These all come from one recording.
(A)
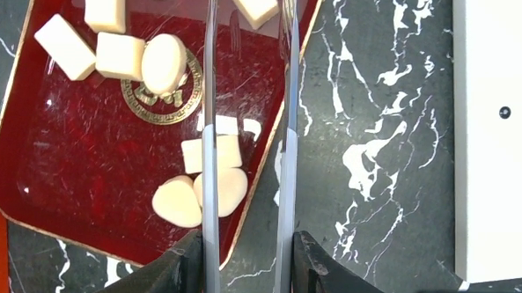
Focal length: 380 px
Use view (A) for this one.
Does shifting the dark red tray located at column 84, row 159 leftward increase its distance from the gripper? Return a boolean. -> true
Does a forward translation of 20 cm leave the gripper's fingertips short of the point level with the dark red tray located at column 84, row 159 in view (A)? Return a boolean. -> false
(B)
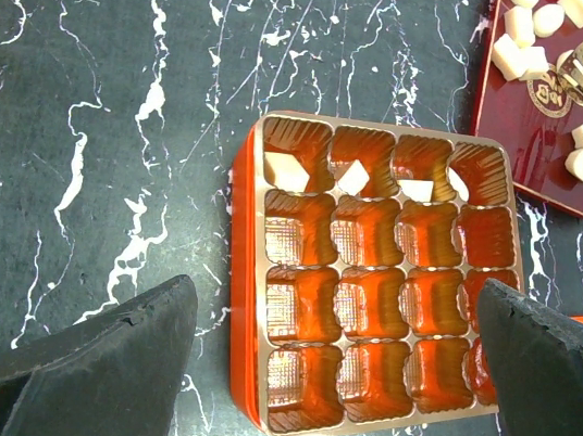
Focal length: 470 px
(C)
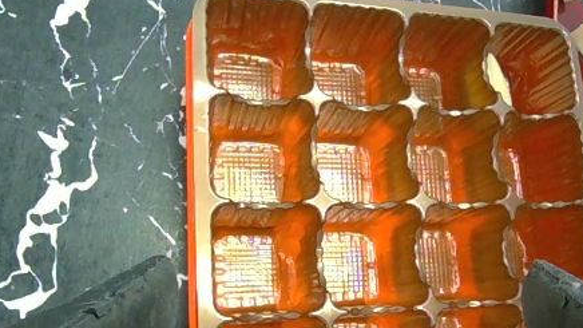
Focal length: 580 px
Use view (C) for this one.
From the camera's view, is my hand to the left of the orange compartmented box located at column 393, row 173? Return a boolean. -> true
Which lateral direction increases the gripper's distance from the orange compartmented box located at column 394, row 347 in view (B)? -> left
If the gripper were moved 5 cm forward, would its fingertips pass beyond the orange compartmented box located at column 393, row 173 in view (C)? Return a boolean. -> false
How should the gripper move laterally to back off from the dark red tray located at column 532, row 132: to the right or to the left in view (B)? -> left
